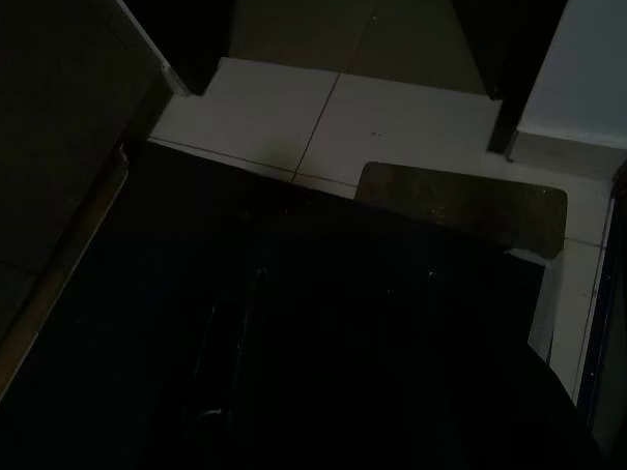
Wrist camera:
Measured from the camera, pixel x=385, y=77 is 93.1 centimetres away.
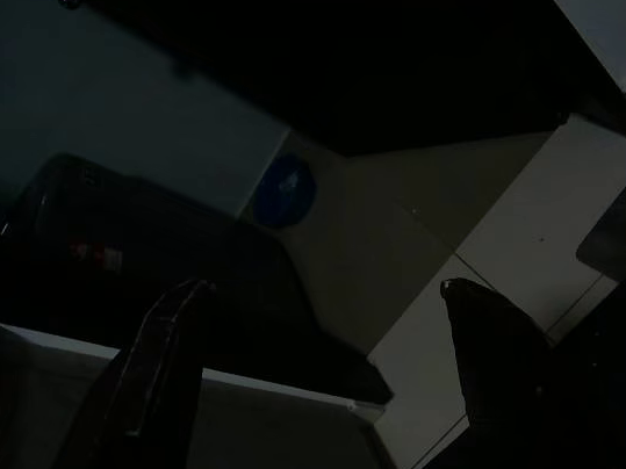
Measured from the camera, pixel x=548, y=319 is 84.2 centimetres away.
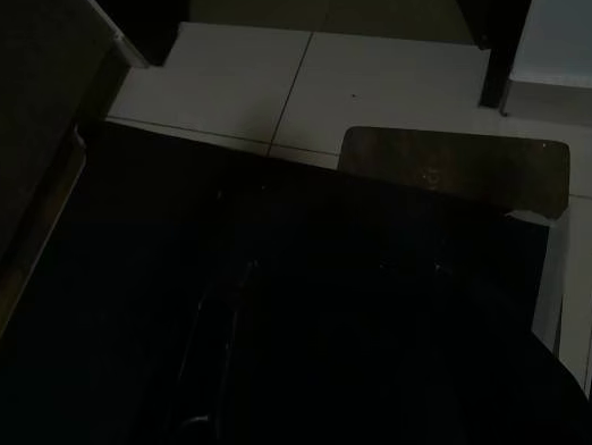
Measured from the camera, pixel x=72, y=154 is 92.3 centimetres away.
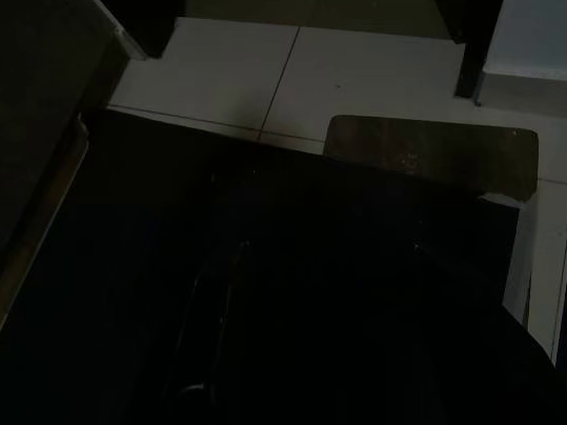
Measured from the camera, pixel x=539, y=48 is 61.2 centimetres away.
